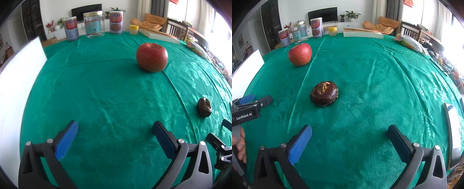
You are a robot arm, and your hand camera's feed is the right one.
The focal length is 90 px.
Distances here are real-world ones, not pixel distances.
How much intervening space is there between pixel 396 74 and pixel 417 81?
0.057m

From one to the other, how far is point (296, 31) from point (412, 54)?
575 millimetres

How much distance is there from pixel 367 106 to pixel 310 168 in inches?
4.72

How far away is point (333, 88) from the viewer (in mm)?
130

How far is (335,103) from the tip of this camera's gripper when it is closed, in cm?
3.9

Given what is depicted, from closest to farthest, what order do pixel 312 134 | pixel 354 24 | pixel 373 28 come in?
1. pixel 312 134
2. pixel 373 28
3. pixel 354 24

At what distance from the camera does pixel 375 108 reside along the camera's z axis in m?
0.131

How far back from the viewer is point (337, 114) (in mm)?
126

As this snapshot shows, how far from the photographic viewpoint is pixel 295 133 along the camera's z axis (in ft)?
0.349

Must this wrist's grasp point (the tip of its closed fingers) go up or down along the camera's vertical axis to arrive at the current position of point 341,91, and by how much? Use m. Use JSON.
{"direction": "up", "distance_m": 0.052}

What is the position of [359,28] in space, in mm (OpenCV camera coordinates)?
(310, -2118, 2016)

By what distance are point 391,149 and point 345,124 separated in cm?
7.1

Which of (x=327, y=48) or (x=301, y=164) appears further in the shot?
(x=327, y=48)

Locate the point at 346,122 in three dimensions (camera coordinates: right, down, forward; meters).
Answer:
(-0.004, 0.031, 0.119)

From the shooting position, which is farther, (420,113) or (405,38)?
(405,38)

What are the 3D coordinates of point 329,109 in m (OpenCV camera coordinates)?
(-0.029, 0.014, 0.130)

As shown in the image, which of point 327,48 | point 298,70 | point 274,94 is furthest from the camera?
point 327,48

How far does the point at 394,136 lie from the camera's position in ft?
0.286

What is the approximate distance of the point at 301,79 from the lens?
17.2 cm

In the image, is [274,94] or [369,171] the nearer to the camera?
[369,171]

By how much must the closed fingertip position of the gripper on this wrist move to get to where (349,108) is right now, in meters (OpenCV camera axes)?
(0.000, -0.025, 0.003)

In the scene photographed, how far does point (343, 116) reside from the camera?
124 mm

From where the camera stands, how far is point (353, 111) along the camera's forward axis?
128mm

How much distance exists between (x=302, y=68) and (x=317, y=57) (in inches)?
2.41

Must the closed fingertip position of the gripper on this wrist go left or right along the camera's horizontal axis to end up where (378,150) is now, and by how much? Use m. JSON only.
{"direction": "right", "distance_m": 0.035}

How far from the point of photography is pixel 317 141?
10.2 centimetres

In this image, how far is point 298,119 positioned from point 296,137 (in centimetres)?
5.0
